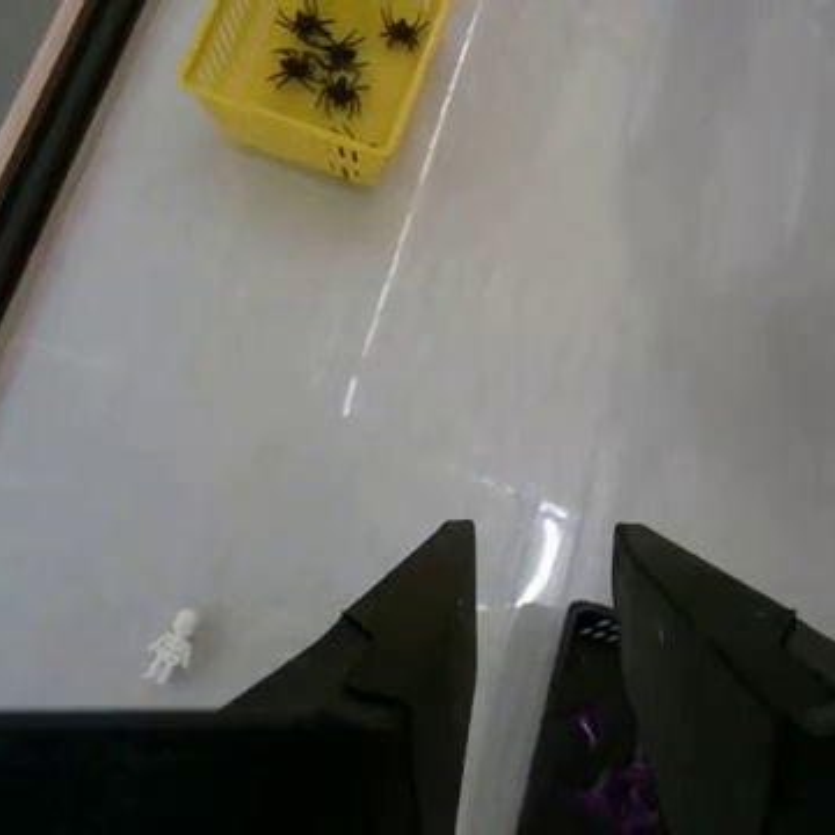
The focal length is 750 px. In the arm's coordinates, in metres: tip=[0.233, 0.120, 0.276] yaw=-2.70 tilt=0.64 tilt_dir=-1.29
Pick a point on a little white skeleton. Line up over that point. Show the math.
Little white skeleton: at (172, 643)
Where the gripper would land: (438, 616)
Error right in the picture: about -0.126 m
Error up in the picture: about -0.014 m
Picture right, in the arm's axes = (cos(yaw), sin(yaw)) = (cos(-2.70), sin(-2.70)) = (-0.904, -0.427)
Picture up, in the arm's axes = (-sin(yaw), cos(yaw)) = (0.427, -0.904)
Move = error right * picture right + error up * picture up = -0.126 * (-0.904, -0.427) + (-0.014) * (0.427, -0.904) = (0.108, 0.066) m
Target = tip + move = (0.233, 0.120) + (0.108, 0.066) = (0.341, 0.186) m
Length of the move = sqrt(0.108^2 + 0.066^2) = 0.127 m
Lined up to begin with (within 0.02 m)? 0.127 >= 0.02, so no
